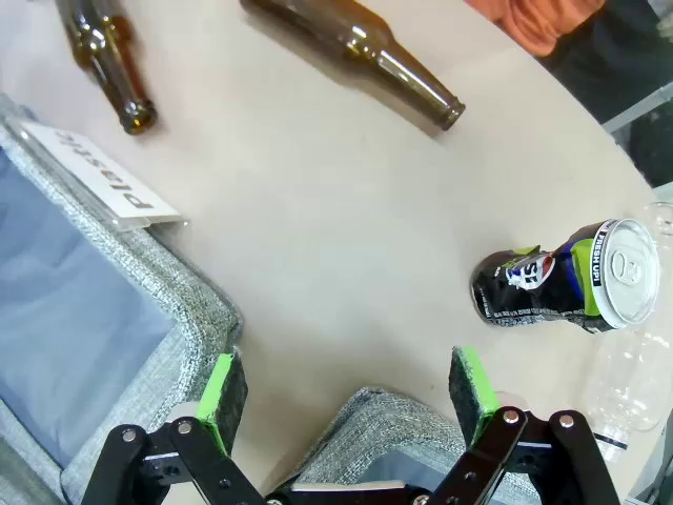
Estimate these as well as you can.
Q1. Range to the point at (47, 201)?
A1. 22.7 cm

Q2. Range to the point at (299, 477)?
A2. 22.2 cm

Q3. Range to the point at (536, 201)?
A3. 29.4 cm

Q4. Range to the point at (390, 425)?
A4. 23.5 cm

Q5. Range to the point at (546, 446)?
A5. 8.2 cm

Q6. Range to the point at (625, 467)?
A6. 27.9 cm

